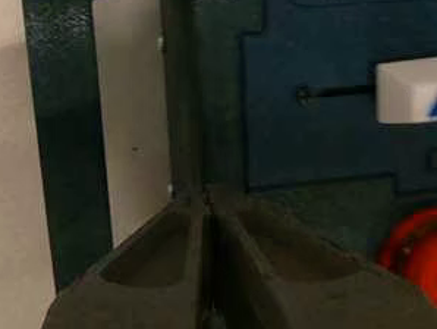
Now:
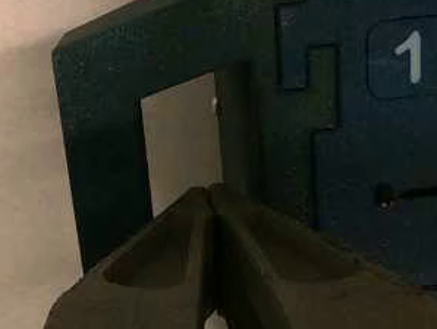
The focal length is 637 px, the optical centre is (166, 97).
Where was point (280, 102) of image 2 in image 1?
[214, 6]
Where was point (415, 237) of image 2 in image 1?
[330, 132]
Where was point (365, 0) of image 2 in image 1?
out of view
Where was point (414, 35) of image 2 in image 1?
out of view
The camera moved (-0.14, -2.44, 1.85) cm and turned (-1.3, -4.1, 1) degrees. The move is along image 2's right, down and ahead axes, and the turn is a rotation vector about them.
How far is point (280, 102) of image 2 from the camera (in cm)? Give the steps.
In image 1: (214, 6)
Lens distortion: small
Corrected for the turn = (214, 6) rotated by (1.3, 4.1, -1) degrees = (259, -11)
Disparity in y = -11 - 102 = -113 px
Pixels from centre = -11 - 97 = -108 px
Depth = (focal length · move down - pixels from centre · move ahead) / disparity = (637 · (-2.44) - (-108) · 1.85) / (-113) = (-1554.28 - (-199.8)) / (-113) = -1354.48 / (-113) = 12.0 cm
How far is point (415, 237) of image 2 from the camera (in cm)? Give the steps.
In image 1: (330, 132)
Lens distortion: small
Corrected for the turn = (330, 132) rotated by (1.3, 4.1, -1) degrees = (380, 115)
Disparity in y = 115 - 237 = -122 px
Pixels from centre = 115 - 97 = 18 px
Depth = (focal length · move down - pixels from centre · move ahead) / disparity = (637 · (-2.44) - 18 · 1.85) / (-122) = (-1554.28 - 33.3) / (-122) = -1587.58 / (-122) = 13.0 cm
